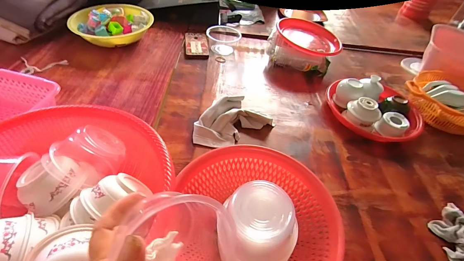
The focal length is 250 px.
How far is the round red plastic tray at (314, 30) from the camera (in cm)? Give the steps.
Edges: (276, 26), (342, 48)
Actual span ≈ 23.5 cm
Span in pixels = sqrt((342 - 276)^2 + (48 - 26)^2) = 70 px
Distance from the camera = focal length * actual span / span in pixels = 250 * 23.5 / 70 = 83.9 cm
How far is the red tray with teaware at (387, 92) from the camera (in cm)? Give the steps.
Edges: (329, 107), (422, 119)
Actual span ≈ 25.3 cm
Span in pixels = sqrt((422 - 329)^2 + (119 - 107)^2) = 94 px
Distance from the camera = focal length * actual span / span in pixels = 250 * 25.3 / 94 = 67.3 cm
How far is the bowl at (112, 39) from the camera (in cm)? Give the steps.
Edges: (66, 23), (153, 23)
Actual span ≈ 28.8 cm
Span in pixels = 153 - 66 = 87 px
Distance from the camera = focal length * actual span / span in pixels = 250 * 28.8 / 87 = 82.8 cm
